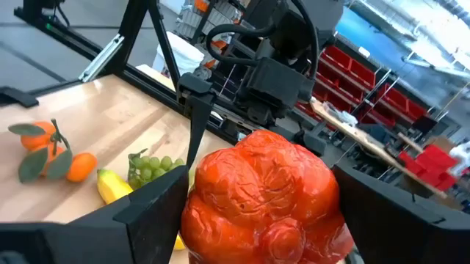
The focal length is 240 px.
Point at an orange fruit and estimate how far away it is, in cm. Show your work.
Location: (85, 161)
Endpoints: (73, 161), (89, 174)
Size in pixels = √((89 − 73)² + (174 − 161)²) = 21 px
True size ≈ 2.7 cm
Distance = focal length × true size / size in pixels = 240 × 2.7 / 21 = 30.9 cm
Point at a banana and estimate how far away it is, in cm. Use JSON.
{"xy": [114, 188], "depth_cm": 33.6}
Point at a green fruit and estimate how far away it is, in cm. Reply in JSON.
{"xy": [165, 164], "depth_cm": 39.1}
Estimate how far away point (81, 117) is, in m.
0.450
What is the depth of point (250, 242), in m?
0.082
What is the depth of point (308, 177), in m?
0.089
